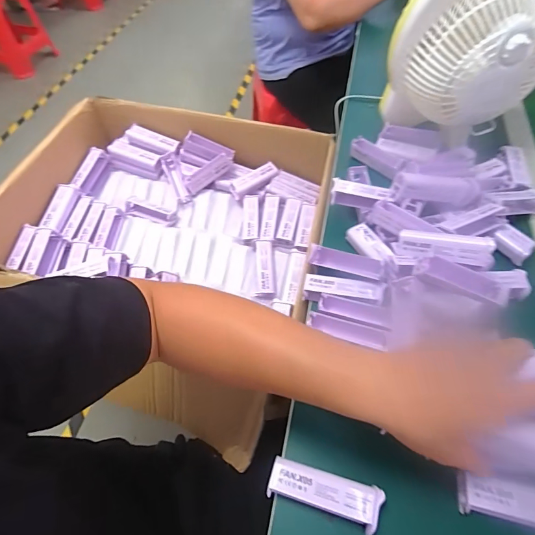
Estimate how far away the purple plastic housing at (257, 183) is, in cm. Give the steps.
Edges: (231, 193), (277, 168)
True size ~ 10.3 cm
Size in pixels = sqrt((277 - 231)**2 + (193 - 168)**2) = 52 px
Focal length ~ 370 px
Distance from the camera = focal length * true size / size in pixels = 370 * 10.3 / 52 = 73.3 cm
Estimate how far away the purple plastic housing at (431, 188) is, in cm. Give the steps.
Edges: (390, 187), (481, 195)
True size ~ 12.7 cm
Size in pixels = sqrt((481 - 390)**2 + (195 - 187)**2) = 91 px
Distance from the camera = focal length * true size / size in pixels = 370 * 12.7 / 91 = 51.6 cm
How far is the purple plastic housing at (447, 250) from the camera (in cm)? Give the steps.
Edges: (397, 239), (492, 255)
True size ~ 11.6 cm
Size in pixels = sqrt((492 - 397)**2 + (255 - 239)**2) = 96 px
Distance from the camera = focal length * true size / size in pixels = 370 * 11.6 / 96 = 44.7 cm
